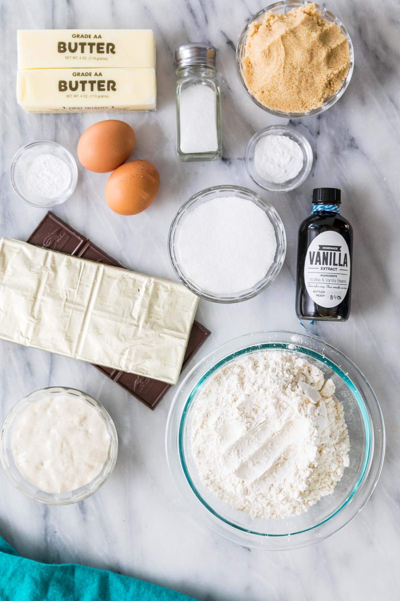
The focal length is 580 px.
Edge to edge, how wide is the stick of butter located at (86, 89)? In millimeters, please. approx. 37 mm
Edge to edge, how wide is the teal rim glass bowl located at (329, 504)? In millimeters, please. approx. 192 mm
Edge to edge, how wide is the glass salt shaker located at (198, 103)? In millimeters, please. approx. 37 mm
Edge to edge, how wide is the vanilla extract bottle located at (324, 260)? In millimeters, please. approx. 44 mm
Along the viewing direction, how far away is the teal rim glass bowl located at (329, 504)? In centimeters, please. approx. 51.2 cm
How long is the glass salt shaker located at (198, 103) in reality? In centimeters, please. approx. 10.0 cm
